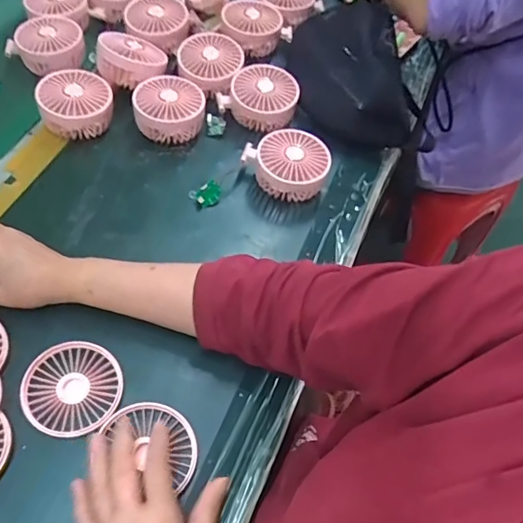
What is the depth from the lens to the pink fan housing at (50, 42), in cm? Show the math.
Opposite edges: (5, 46), (85, 46)
Physical size across the line of sight ≈ 11.3 cm
Size in the image = 85 - 5 = 80 px
Focal length ≈ 460 px
Depth = focal length × physical size / size in the image = 460 × 11.3 / 80 = 65.0 cm
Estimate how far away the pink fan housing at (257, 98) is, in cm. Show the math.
Opposite edges: (215, 96), (299, 96)
Physical size across the line of sight ≈ 11.3 cm
Size in the image = 299 - 215 = 84 px
Depth = focal length × physical size / size in the image = 460 × 11.3 / 84 = 61.9 cm
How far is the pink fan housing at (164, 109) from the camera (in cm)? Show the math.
Opposite edges: (132, 109), (205, 109)
Physical size across the line of sight ≈ 9.5 cm
Size in the image = 205 - 132 = 73 px
Depth = focal length × physical size / size in the image = 460 × 9.5 / 73 = 59.9 cm
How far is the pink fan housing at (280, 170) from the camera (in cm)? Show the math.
Opposite edges: (241, 164), (331, 164)
Physical size across the line of sight ≈ 11.1 cm
Size in the image = 331 - 241 = 90 px
Depth = focal length × physical size / size in the image = 460 × 11.1 / 90 = 56.7 cm
